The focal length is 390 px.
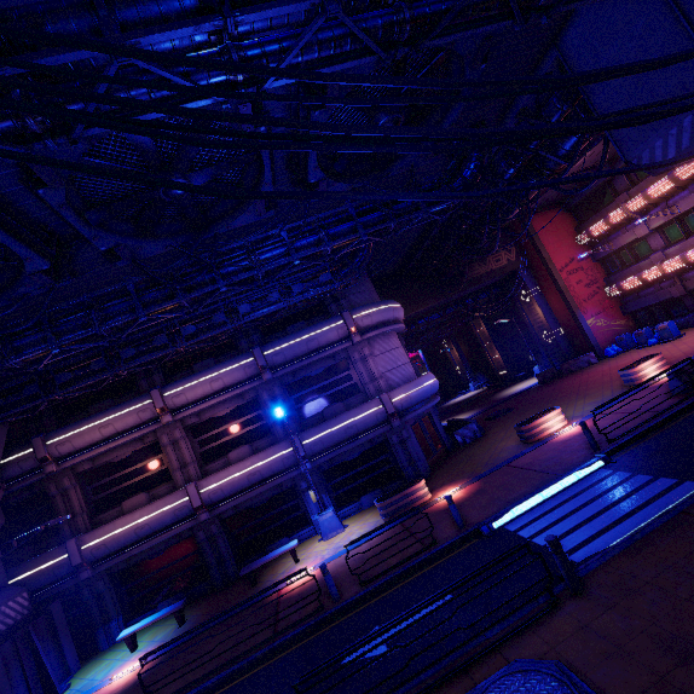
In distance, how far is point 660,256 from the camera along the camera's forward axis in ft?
84.5

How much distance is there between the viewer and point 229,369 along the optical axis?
18591 millimetres

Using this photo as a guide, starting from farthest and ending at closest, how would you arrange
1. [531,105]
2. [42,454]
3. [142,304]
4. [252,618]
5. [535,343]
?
[535,343] → [42,454] → [531,105] → [252,618] → [142,304]

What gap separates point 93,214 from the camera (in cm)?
940

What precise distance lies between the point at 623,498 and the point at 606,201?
26682mm

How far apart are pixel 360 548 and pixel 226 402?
9.46m

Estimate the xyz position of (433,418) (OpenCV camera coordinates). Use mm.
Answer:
(5095, 4231, 22714)

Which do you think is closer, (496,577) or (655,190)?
(496,577)

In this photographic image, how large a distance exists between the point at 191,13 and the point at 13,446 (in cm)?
1957

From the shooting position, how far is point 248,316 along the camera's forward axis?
17.0 m

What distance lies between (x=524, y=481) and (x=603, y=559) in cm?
574

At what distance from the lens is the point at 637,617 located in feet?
20.3

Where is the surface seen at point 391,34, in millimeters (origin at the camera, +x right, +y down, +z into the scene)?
(632, -4455, 5496)

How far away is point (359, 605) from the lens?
35.7 ft

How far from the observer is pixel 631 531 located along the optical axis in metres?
8.40

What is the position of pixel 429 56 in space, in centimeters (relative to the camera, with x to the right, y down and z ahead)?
(211, -738, 978)

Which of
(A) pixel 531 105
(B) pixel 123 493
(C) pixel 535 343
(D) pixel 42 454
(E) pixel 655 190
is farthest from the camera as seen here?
(C) pixel 535 343

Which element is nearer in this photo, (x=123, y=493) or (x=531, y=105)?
(x=531, y=105)

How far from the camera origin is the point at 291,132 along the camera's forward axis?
1054cm

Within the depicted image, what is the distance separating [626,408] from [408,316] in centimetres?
1704

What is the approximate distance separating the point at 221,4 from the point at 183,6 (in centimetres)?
45

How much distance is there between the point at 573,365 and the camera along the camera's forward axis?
1159 inches
